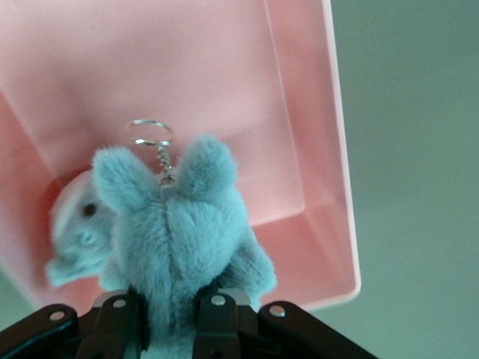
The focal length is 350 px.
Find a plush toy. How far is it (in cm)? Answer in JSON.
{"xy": [182, 234], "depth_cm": 13.4}
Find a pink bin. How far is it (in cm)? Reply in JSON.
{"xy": [55, 37], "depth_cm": 26.0}
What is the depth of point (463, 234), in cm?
38.9
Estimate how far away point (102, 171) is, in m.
0.156
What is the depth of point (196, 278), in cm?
12.8
